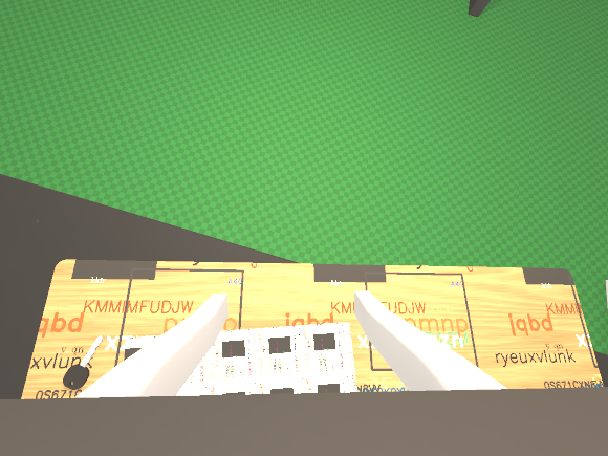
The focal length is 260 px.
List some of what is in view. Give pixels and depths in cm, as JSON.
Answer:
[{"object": "key", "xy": [81, 369], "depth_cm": 26.8}]

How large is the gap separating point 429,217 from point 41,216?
46.10 inches

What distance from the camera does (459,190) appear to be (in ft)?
3.842

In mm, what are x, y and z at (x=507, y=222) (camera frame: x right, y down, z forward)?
(868, -23, 1157)

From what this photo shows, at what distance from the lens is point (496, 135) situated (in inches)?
50.28

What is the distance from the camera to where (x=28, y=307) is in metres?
0.279

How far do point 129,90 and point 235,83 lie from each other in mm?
459

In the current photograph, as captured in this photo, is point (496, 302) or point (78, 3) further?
point (78, 3)

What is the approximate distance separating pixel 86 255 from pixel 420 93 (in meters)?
1.462

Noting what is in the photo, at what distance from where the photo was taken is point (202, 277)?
1.021 ft

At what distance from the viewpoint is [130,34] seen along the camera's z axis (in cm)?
117.9

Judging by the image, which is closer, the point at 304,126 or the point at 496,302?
the point at 496,302

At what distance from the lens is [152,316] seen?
29.3 cm

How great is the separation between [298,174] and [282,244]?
308 mm

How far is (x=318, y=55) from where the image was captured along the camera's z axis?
1.280 m

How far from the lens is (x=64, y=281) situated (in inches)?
11.42

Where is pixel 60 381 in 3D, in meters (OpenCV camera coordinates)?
(-0.257, 0.161, 0.265)
